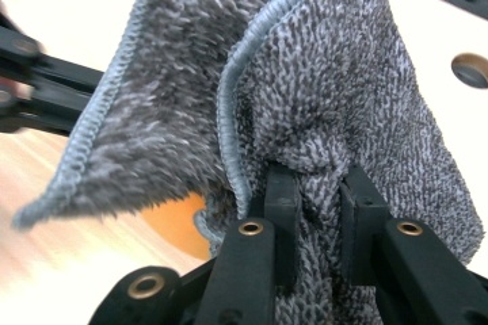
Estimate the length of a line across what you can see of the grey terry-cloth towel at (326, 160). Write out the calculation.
True size ≈ 14.4 cm
Edges: (104, 78), (475, 215)
Apparent size = √((475 - 104)² + (215 - 78)²) = 395 px
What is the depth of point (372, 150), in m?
0.105
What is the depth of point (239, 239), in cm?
6.5
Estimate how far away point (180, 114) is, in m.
0.089
